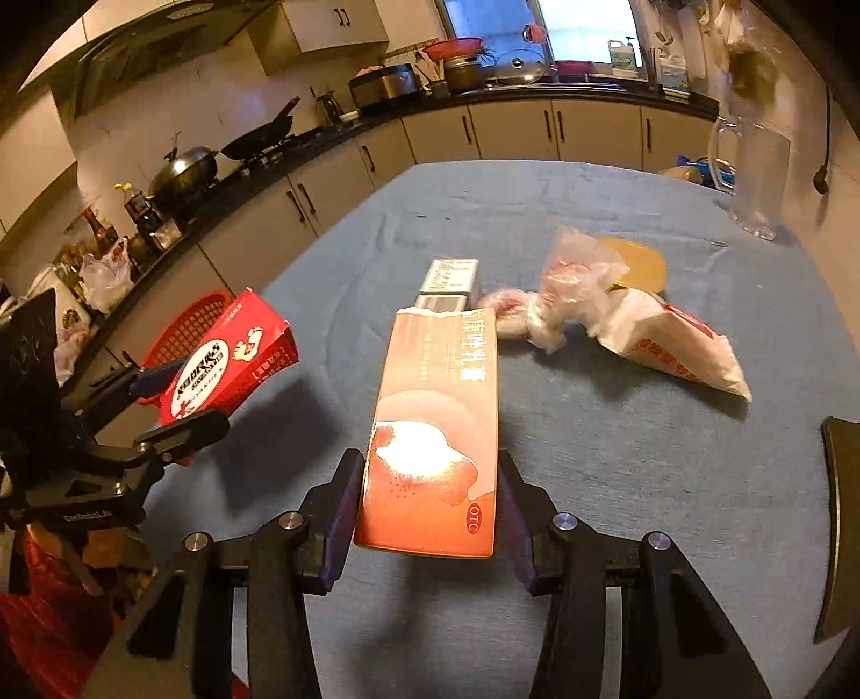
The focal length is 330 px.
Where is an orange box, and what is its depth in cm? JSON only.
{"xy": [428, 498], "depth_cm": 10.5}
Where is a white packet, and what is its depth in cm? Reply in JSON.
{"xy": [643, 328], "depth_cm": 15.0}
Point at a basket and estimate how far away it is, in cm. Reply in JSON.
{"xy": [192, 323], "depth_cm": 45.4}
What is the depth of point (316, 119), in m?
1.39
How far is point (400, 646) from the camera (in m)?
0.12
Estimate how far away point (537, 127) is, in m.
1.03
